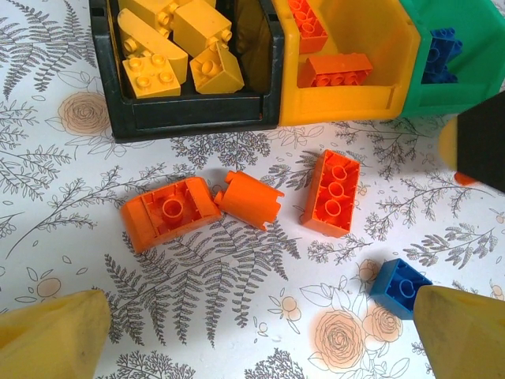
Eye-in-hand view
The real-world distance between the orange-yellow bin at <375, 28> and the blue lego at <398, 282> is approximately 22.2 centimetres.
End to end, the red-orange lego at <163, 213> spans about 5.9 centimetres.
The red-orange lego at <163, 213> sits 20.0 centimetres from the camera.
